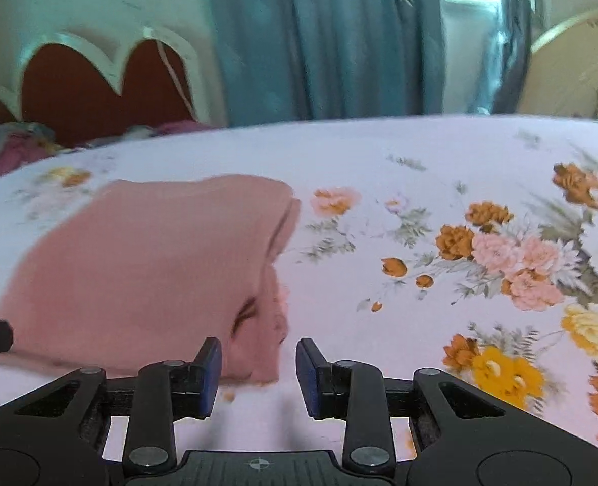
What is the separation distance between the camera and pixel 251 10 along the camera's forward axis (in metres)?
1.185

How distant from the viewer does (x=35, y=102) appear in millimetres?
1456

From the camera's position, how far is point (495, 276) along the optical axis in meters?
0.285

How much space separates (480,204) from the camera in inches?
14.80

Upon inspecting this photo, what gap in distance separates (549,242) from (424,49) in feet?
3.691

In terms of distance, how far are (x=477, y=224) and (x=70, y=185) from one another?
0.590m

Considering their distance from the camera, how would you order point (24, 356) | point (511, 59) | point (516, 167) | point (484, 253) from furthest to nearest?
1. point (511, 59)
2. point (516, 167)
3. point (484, 253)
4. point (24, 356)

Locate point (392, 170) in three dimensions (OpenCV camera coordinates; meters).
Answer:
(0.119, -0.091, 0.462)

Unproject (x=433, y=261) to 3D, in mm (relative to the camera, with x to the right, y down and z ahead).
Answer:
(116, 15, 312)

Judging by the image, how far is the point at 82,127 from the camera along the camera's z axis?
151.9 cm

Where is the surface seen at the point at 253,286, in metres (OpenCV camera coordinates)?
(-0.031, 0.030, 0.257)

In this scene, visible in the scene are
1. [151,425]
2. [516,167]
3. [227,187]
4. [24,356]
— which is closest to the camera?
[151,425]

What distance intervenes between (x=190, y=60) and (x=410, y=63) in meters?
0.855

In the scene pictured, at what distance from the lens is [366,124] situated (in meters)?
0.606

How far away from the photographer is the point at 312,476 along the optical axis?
0.052 meters

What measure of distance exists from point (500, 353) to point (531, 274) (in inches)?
3.85

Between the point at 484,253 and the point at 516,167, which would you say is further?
the point at 516,167

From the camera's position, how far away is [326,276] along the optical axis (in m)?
0.311

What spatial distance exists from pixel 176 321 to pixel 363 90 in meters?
1.307

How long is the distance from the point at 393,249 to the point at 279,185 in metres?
0.136

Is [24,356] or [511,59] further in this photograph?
[511,59]

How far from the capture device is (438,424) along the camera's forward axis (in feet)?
0.215

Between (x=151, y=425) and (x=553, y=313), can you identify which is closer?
(x=151, y=425)
